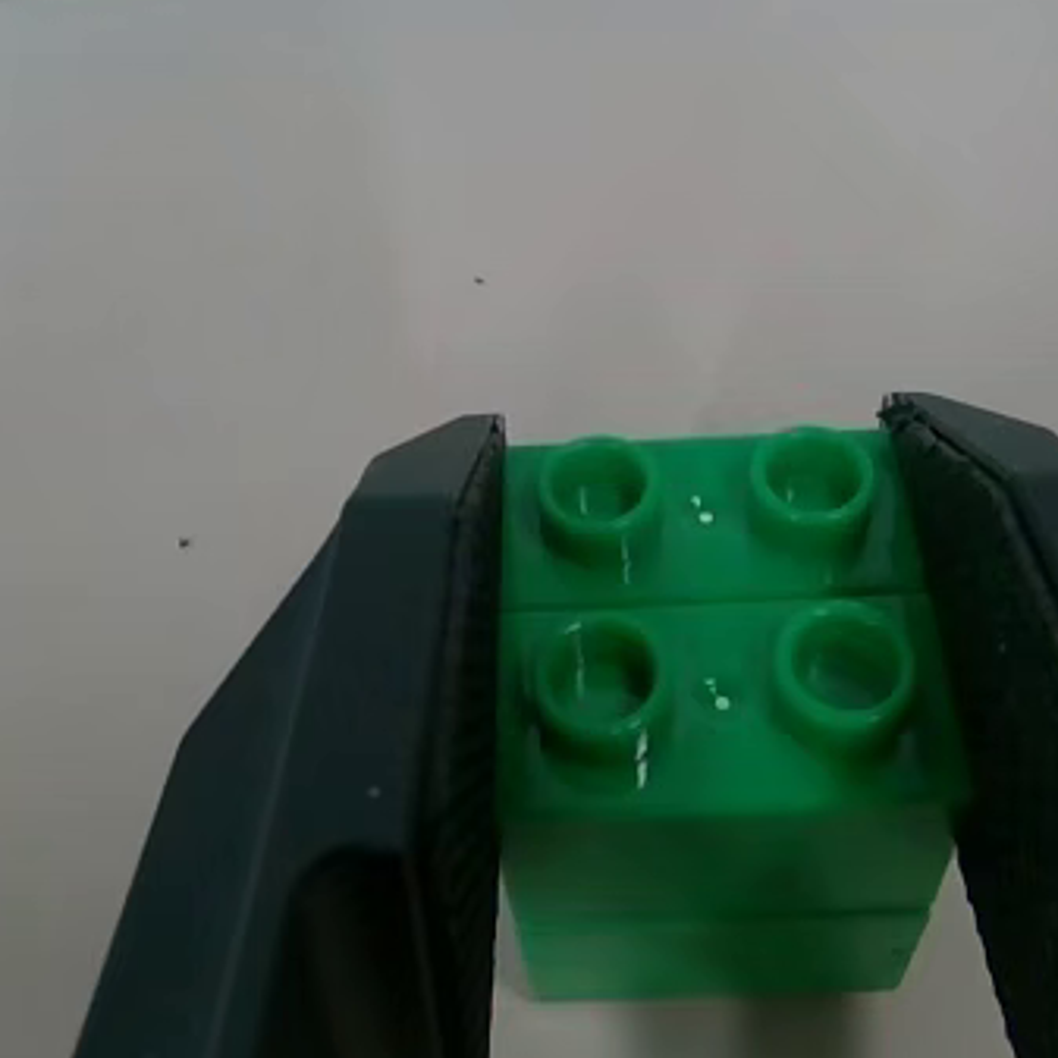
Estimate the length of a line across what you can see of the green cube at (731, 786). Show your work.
True span ~ 4.1 cm
Endpoints: (723, 436), (736, 992)
Span in pixels = sqrt((736 - 723)**2 + (992 - 436)**2) = 556 px
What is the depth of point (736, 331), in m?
0.149
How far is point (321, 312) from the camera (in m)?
0.151
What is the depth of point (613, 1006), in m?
0.094
